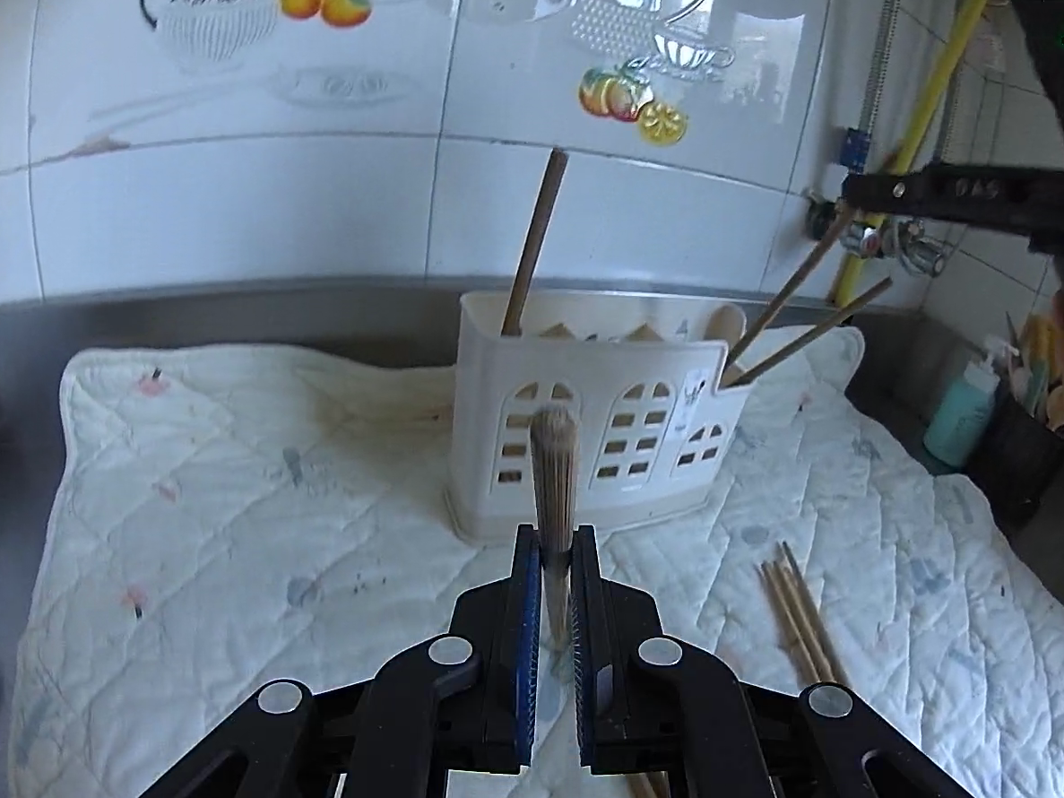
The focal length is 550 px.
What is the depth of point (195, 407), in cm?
34.7
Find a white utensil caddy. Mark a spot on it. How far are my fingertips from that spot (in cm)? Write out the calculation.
Where the fingertips would meet: pixel (557, 546), depth ≈ 13.1 cm
White utensil caddy: pixel (599, 424), depth ≈ 31.4 cm
Forward = object depth − fingertip depth = 31.4 − 13.1 = 18.3 cm
Right of the fingertips ≈ 2.3 cm
Down from the fingertips ≈ -2.2 cm
Total distance = √(forward² + right² + down²) = √(18.3² + 2.3² + (-2.2)²) = 18.6 cm
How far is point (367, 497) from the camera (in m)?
0.351
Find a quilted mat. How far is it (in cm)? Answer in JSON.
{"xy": [240, 496], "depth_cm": 32.3}
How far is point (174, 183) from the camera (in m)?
0.298
